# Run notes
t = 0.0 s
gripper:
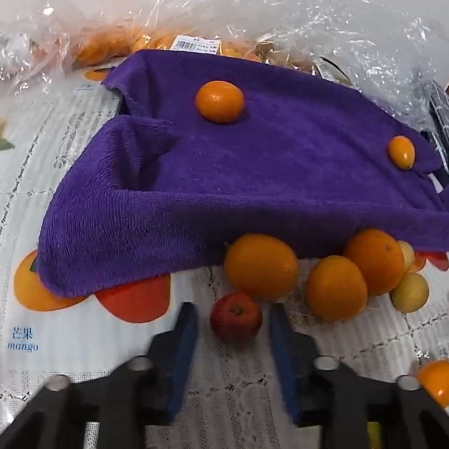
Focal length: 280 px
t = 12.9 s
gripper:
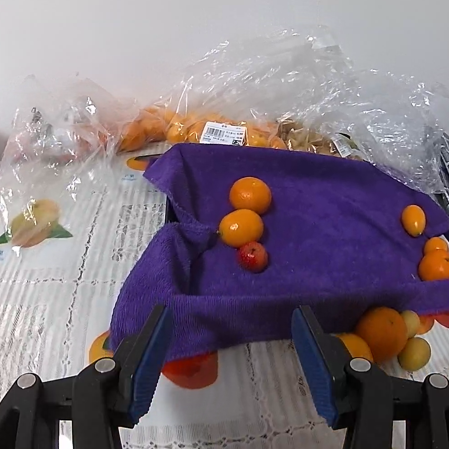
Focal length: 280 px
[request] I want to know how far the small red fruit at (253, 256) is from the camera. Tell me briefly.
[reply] Around 8.2 in.
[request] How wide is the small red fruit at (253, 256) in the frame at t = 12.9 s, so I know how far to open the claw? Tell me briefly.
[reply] 0.9 in wide.
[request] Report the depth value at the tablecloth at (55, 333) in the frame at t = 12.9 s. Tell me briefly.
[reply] It's about 6.2 in away.
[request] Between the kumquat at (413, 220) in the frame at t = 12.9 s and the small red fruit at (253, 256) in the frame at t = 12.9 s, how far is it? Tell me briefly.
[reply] That's roughly 8.3 in.
